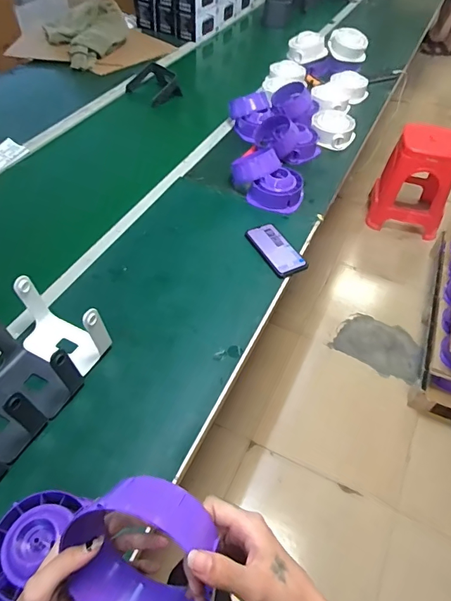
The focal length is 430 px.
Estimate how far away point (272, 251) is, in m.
0.964
